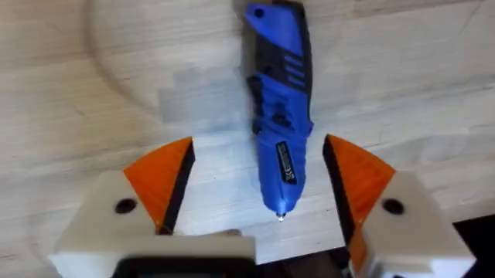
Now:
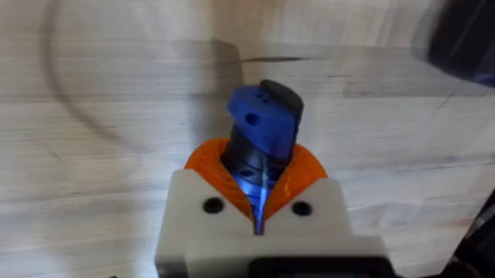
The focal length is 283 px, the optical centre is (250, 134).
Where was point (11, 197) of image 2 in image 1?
[52, 158]
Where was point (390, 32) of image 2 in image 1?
out of view
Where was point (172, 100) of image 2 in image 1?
[176, 43]
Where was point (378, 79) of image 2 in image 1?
out of view
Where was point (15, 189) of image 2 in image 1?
[54, 150]
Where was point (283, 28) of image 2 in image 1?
out of view
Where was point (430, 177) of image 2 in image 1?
[472, 102]
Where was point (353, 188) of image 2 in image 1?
[383, 122]
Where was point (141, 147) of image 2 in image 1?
[156, 96]
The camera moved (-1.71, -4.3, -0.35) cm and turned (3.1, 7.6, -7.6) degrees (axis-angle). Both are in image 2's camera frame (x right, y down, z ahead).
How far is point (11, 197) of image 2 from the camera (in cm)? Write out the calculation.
In image 1: (52, 158)
Lens distortion: small
Corrected for the turn = (52, 158) rotated by (-3.1, -7.6, 7.6) degrees = (-14, 145)
Shift in y = 145 - 197 = -52 px
Pixels from centre = 145 - 134 = 11 px
Depth = (focal length × move down - pixels from centre × move ahead) / shift = (283 × (-4.3) - 11 × (-0.35)) / (-52) = (-1216.9 - (-3.85)) / (-52) = -1213.05 / (-52) = 23.3 cm
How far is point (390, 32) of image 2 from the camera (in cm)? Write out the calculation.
In image 1: out of view, so can't triangulate
Depth by eye ≈ 23.7 cm
